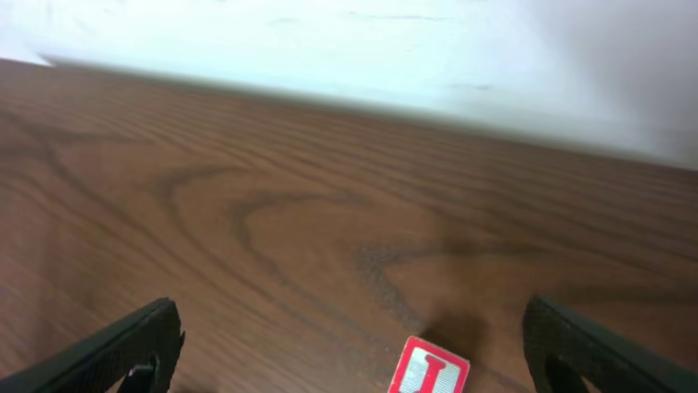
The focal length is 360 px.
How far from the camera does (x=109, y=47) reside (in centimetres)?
41.2

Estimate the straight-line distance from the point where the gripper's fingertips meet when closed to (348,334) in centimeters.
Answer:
12.6

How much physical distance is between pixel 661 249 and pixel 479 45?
145 millimetres

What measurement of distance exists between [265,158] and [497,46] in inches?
7.19

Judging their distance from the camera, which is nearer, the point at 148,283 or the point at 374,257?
the point at 374,257

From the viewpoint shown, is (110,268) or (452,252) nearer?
(452,252)

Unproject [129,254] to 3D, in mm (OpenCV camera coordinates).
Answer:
(-178, 49, 288)

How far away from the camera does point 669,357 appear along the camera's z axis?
0.163 m

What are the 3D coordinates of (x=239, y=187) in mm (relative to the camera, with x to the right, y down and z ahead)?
(-85, -6, 282)

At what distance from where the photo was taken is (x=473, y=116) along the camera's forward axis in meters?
0.247

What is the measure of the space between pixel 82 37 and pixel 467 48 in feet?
1.502

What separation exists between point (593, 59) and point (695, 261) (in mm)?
113

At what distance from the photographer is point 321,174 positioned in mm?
263

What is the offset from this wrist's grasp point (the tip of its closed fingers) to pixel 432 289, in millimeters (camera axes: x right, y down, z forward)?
(51, 21, 112)

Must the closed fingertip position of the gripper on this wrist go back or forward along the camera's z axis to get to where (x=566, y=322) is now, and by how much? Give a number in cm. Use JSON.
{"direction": "back", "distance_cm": 1.8}

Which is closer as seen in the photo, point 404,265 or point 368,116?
point 404,265

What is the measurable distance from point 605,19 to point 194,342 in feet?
0.984

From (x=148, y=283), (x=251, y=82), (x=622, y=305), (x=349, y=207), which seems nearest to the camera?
(x=622, y=305)

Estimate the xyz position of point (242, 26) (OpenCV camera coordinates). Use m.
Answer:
(-0.084, -0.137, 0.287)

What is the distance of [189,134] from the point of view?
326 mm

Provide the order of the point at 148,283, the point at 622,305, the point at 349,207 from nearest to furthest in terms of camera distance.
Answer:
the point at 622,305, the point at 349,207, the point at 148,283

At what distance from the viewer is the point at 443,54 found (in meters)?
0.220

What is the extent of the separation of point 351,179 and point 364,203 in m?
0.022

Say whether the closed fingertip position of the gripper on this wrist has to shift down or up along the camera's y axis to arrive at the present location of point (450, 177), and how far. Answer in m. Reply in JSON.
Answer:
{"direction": "up", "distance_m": 0.046}

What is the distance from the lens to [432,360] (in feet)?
0.540

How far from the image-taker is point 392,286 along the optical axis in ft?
0.704

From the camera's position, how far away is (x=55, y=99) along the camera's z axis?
16.78 inches
